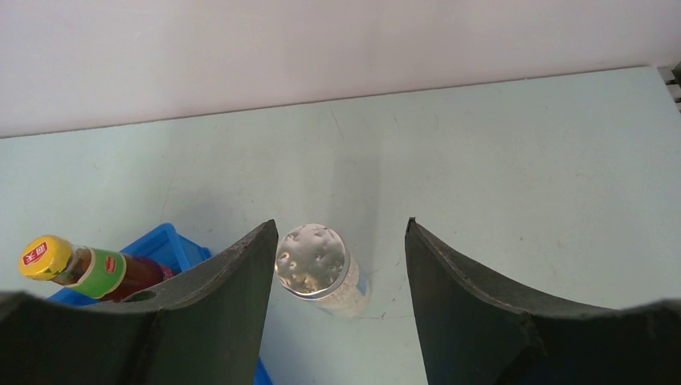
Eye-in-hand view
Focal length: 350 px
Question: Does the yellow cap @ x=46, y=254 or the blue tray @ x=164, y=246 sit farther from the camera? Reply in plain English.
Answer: For the yellow cap @ x=46, y=254 versus the blue tray @ x=164, y=246, the deeper object is the blue tray.

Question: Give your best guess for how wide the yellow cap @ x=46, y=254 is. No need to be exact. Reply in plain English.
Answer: To grasp the yellow cap @ x=46, y=254, the gripper must open about 33mm.

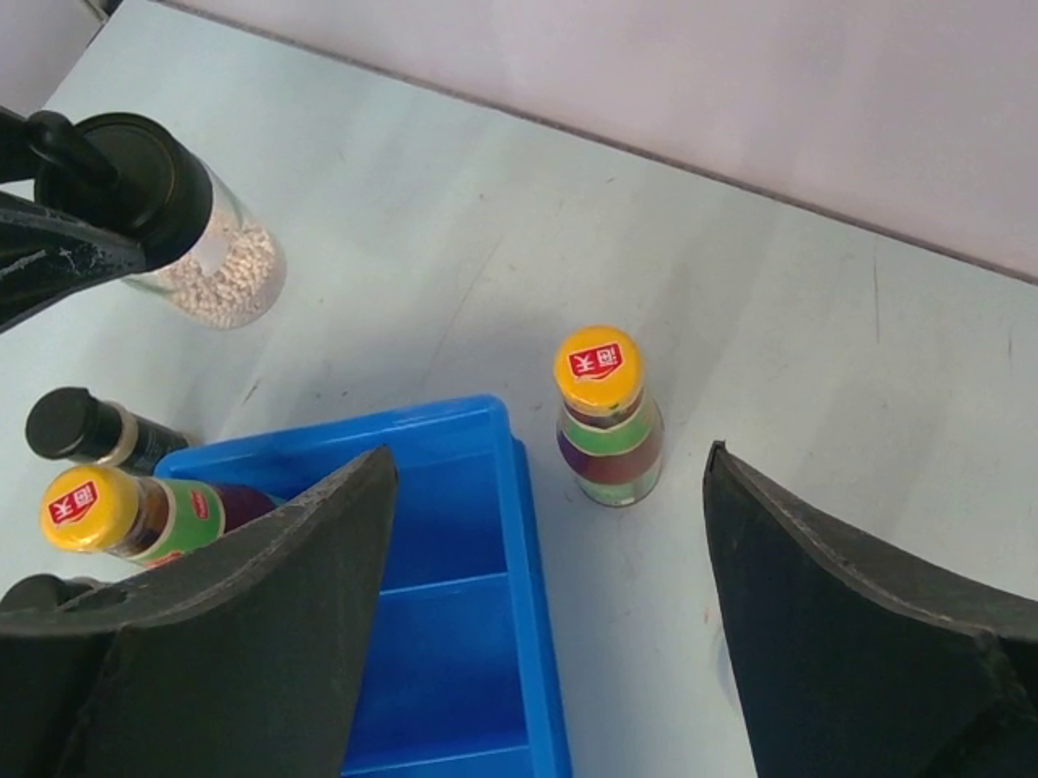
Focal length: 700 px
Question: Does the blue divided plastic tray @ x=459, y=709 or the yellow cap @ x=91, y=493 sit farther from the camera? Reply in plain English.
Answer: For the blue divided plastic tray @ x=459, y=709 versus the yellow cap @ x=91, y=493, the deeper object is the blue divided plastic tray.

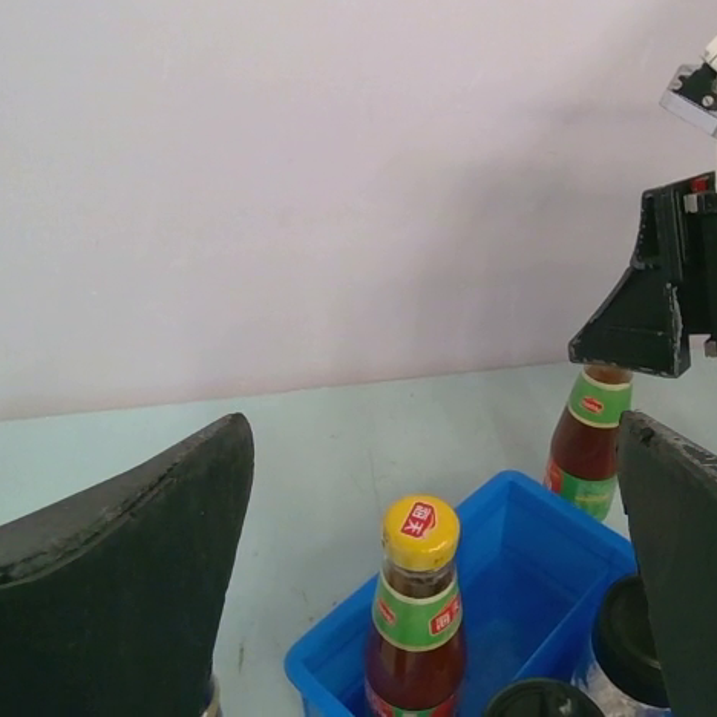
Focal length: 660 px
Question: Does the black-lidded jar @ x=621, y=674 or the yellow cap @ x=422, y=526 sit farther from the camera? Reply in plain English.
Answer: For the black-lidded jar @ x=621, y=674 versus the yellow cap @ x=422, y=526, the deeper object is the black-lidded jar.

